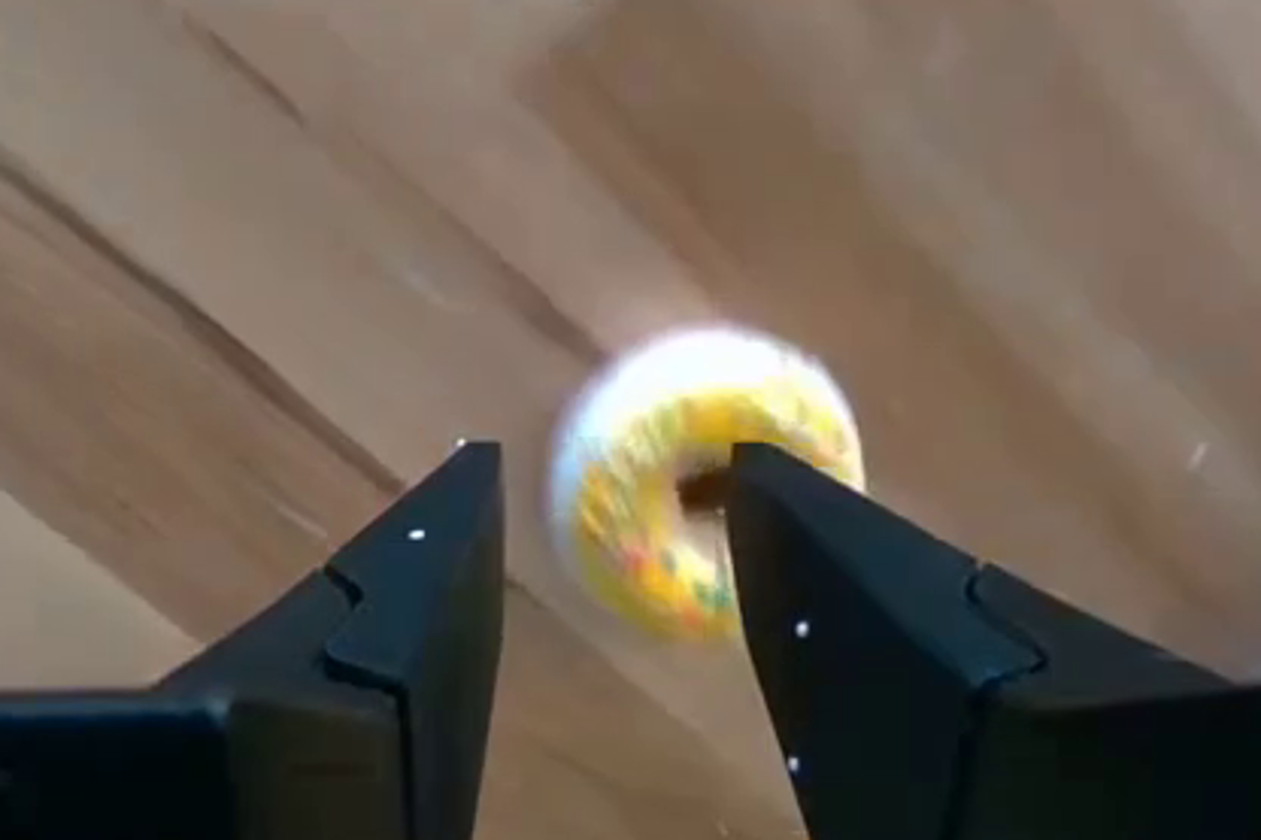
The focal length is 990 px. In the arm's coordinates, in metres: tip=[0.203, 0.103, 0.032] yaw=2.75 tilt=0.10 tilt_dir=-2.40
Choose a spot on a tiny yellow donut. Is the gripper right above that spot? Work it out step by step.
Tiny yellow donut: pixel (713, 386)
Spot straight below the gripper: (594, 354)
Error right in the image ≈ 0.015 m
Error up in the image ≈ 0.000 m
Image right, in the arm's axes = (cos(yaw), sin(yaw)) = (cos(2.75), sin(2.75)) = (-0.924, 0.382)
Image up, in the arm's axes = (-sin(yaw), cos(yaw)) = (-0.382, -0.924)
Move = error right · image right + error up · image up = 0.015 · (-0.924, 0.382) + 0.000 · (-0.382, -0.924) = (-0.014, 0.006) m
Target = tip + move = (0.203, 0.103) + (-0.014, 0.006) = (0.189, 0.109) m
Length of the move = √((-0.014)² + 0.006²) = 0.015 m
Lined up (within 0.02 m)? 0.015 < 0.02, so yes
